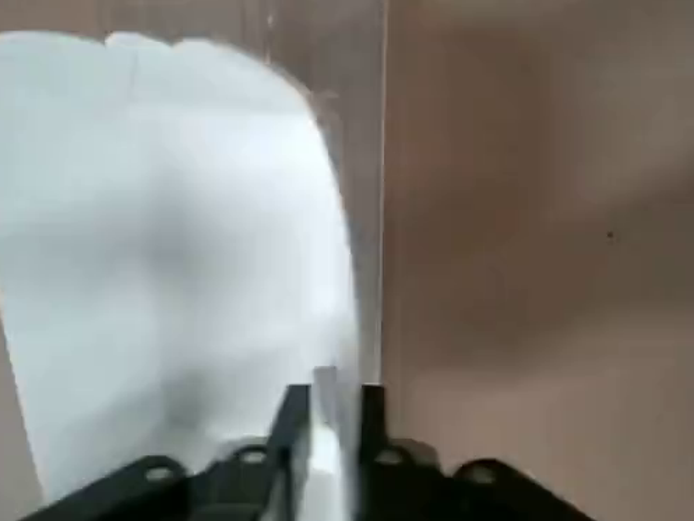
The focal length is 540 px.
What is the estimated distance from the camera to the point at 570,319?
21.4 cm

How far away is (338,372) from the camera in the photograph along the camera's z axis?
0.153 meters

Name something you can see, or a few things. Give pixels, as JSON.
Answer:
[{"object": "clear plastic holder", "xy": [351, 57]}]

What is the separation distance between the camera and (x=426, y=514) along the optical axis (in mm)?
90

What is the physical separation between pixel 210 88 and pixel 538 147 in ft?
0.407

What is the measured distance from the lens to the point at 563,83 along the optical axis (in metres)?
0.187

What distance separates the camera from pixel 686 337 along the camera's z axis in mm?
196

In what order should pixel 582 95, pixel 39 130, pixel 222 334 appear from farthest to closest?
pixel 582 95
pixel 222 334
pixel 39 130

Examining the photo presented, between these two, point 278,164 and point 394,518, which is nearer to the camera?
point 394,518

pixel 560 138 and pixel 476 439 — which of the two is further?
pixel 476 439

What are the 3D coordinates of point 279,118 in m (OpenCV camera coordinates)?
(-0.016, -0.035, 0.132)

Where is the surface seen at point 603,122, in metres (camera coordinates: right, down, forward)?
(0.090, -0.049, 0.185)

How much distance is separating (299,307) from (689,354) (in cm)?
14.9

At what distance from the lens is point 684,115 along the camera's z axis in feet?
0.567

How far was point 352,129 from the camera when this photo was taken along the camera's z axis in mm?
224

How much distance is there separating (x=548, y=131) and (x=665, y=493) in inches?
6.12

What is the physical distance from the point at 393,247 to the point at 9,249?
0.145 metres

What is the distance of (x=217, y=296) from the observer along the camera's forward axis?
0.160m
